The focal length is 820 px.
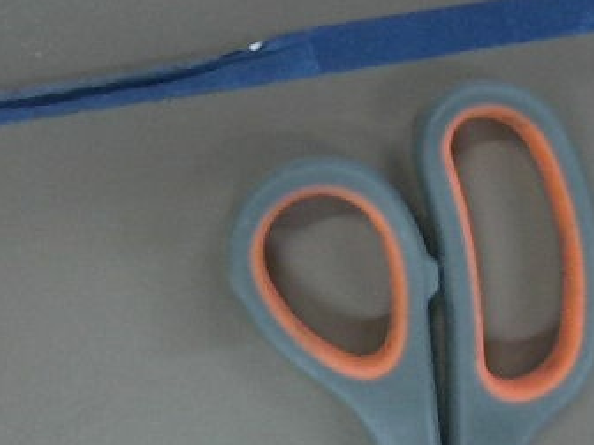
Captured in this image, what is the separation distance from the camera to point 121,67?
0.567 ft

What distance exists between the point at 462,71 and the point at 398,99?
15mm

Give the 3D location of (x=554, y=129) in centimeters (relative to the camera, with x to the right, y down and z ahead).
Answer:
(5.5, -2.0, 17.4)

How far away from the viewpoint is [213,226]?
0.18 meters

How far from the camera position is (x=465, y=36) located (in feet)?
0.57

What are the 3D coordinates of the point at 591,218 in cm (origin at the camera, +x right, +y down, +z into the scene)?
(6.5, -0.1, 17.8)

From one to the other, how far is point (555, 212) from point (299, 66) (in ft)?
0.21

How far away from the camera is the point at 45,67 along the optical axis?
0.565 ft

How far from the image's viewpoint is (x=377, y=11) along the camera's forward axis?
0.17 metres

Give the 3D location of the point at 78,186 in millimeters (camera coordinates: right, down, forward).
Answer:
(-46, -8, 175)

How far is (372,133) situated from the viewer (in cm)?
17.6

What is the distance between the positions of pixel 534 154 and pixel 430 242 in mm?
29

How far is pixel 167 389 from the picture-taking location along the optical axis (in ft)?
0.59

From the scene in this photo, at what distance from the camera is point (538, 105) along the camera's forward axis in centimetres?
17.3

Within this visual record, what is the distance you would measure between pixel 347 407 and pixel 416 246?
4.0 centimetres

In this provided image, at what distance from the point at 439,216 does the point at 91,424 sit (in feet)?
0.29

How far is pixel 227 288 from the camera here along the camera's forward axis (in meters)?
0.18

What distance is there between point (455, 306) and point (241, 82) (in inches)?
2.60
